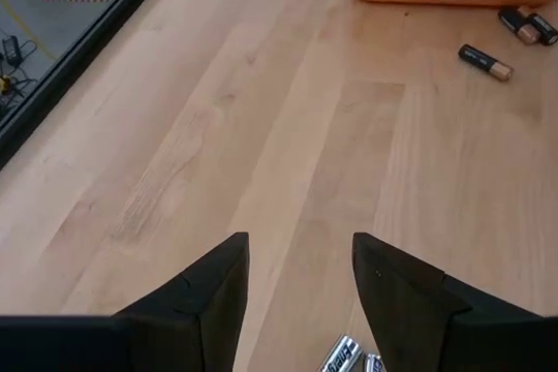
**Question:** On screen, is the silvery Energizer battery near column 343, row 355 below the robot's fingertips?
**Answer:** Yes.

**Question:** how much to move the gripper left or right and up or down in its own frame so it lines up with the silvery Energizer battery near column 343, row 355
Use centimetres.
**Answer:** Shift 2.5 centimetres to the right and 8.6 centimetres down.

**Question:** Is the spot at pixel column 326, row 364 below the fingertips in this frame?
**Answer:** Yes.

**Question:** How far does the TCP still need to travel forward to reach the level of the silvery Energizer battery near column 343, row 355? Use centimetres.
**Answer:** 3.8 centimetres from the fingertips.

